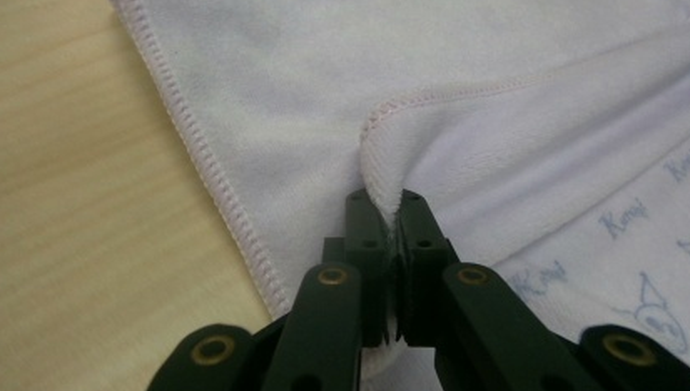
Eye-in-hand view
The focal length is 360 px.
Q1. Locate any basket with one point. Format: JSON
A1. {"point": null}

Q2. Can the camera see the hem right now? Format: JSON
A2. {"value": true}

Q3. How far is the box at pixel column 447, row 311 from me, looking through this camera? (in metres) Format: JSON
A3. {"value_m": null}

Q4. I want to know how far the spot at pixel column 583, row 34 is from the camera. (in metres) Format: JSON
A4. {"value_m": 0.199}

